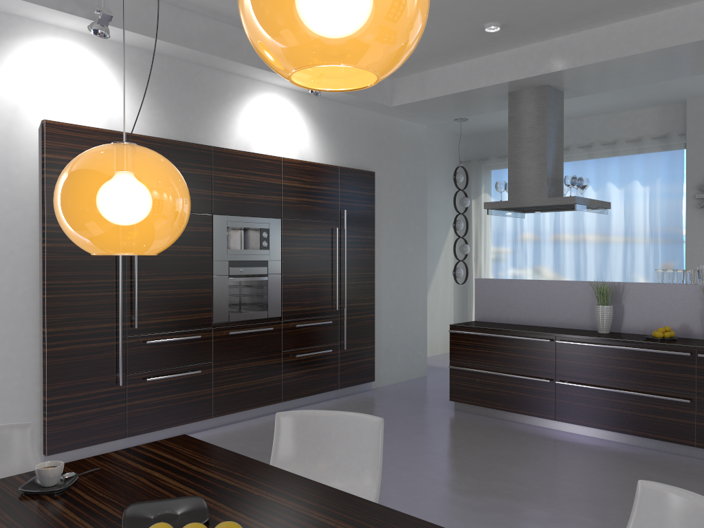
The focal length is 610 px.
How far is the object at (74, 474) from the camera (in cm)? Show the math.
Opposite edges: (61, 477), (98, 467)
Actual size ≈ 13.1 cm
Size in the image = √((98 - 61)² + (477 - 467)²) = 38 px
Depth = focal length × actual size / size in the image = 610 × 13.1 / 38 = 210.3 cm
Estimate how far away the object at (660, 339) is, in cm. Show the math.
Opposite edges: (645, 337), (676, 339)
Actual size ≈ 26.2 cm
Size in the image = √((676 - 645)² + (339 - 337)²) = 31 px
Depth = focal length × actual size / size in the image = 610 × 26.2 / 31 = 515.5 cm
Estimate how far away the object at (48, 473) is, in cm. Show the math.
Opposite edges: (35, 470), (63, 470)
Actual size ≈ 9.0 cm
Size in the image = 63 - 35 = 28 px
Depth = focal length × actual size / size in the image = 610 × 9.0 / 28 = 196.1 cm
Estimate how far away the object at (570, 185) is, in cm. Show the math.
Opposite edges: (570, 175), (570, 196)
Actual size ≈ 20.6 cm
Size in the image = 196 - 175 = 21 px
Depth = focal length × actual size / size in the image = 610 × 20.6 / 21 = 598.4 cm
